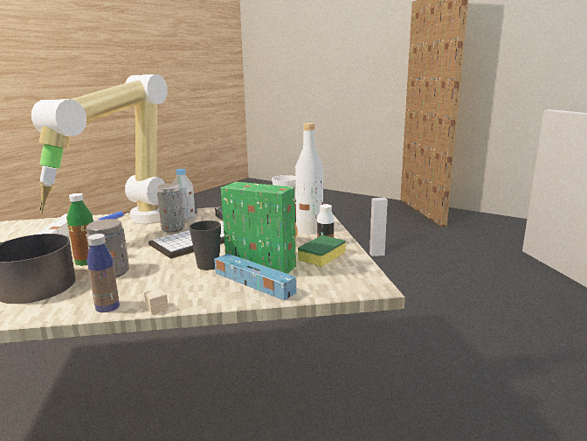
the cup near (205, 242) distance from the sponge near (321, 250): 0.27 meters
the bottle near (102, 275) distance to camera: 0.82 meters
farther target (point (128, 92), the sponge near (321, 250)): Point (128, 92)
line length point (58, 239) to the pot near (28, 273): 0.15 meters
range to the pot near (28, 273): 0.86 meters
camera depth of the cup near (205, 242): 1.00 meters
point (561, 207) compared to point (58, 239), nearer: Point (58, 239)
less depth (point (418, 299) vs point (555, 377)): Point (555, 377)
